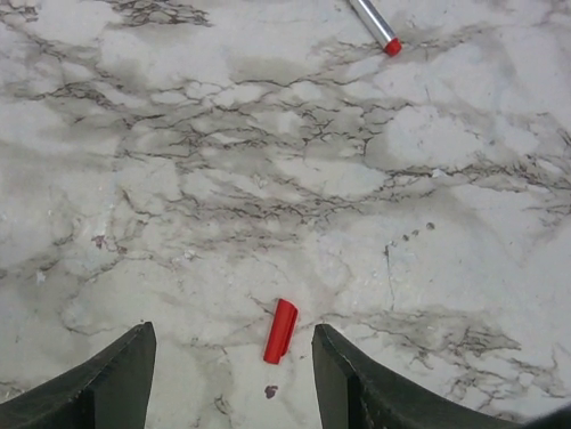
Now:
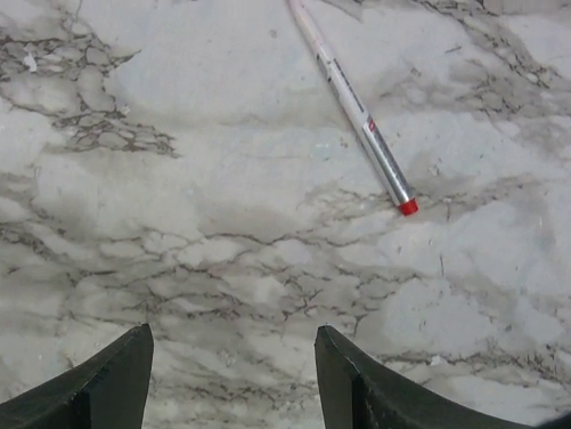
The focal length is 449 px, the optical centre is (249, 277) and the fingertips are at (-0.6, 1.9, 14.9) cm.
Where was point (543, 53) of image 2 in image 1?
out of view
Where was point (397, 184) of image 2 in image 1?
[382, 30]
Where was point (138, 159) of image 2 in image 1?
[180, 29]
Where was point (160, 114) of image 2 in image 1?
out of view
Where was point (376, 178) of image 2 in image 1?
[366, 32]
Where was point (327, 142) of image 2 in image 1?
[325, 8]
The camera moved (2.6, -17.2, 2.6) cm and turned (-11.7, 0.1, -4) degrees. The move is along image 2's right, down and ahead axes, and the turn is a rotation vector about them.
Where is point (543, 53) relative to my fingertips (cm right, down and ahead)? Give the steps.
In image 1: out of view, so can't triangulate
Depth: about 23.8 cm
Right of the camera: about 15.8 cm
Down from the camera: about -12.1 cm
From the fingertips = (right, down, depth) - fingertips = (15.8, -12.1, 23.8) - (-0.6, 1.9, 14.9) = (16.4, -14.0, 8.9) cm
If I closed now, would that point be between the fingertips? no
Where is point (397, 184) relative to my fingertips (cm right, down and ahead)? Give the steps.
In image 1: (382, 30)
Lens distortion: small
With the camera's turn undone = (382, 30) rotated by (11.7, -0.1, 4) degrees = (424, -94)
Shift in y = -94 - 184 = -278 px
Pixels from centre = -94 - 277 = -371 px
Depth = (focal length * move down - pixels from centre * move ahead) / shift = (449 * (-17.2) - (-371) * 2.6) / (-278) = (-7722.8 - (-964.6)) / (-278) = -6758.2 / (-278) = 24.3 cm
Right of the camera = (x - centre x) * depth / focal length = (397 - 249) * 24.3 / 449 = 8.0 cm
Down from the camera = (y - centre y) * depth / focal length = (184 - 277) * 24.3 / 449 = -5.0 cm
From the fingertips = (right, down, depth) - fingertips = (8.0, -5.0, 24.3) - (-0.6, 1.9, 14.9) = (8.6, -6.9, 9.4) cm
If I closed now, would that point be between the fingertips? no
